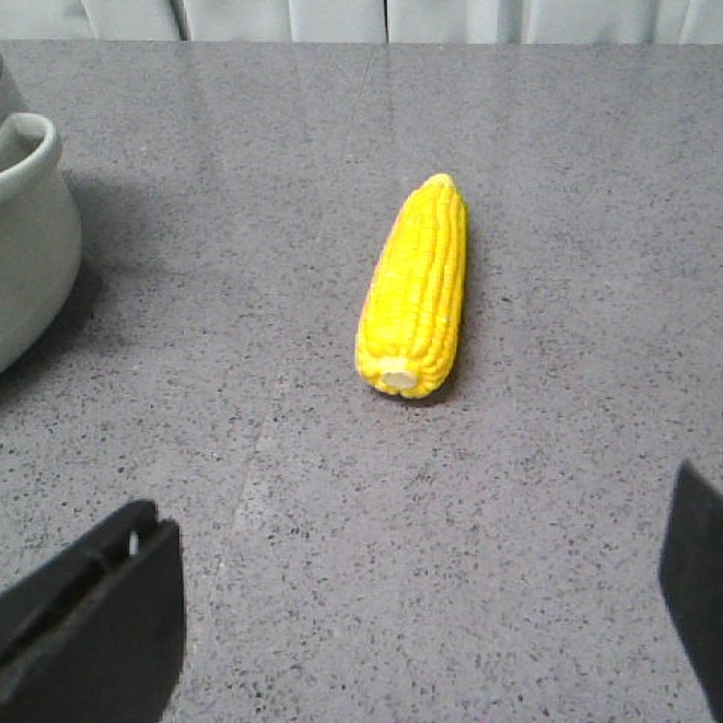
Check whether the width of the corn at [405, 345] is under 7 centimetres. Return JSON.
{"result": true}
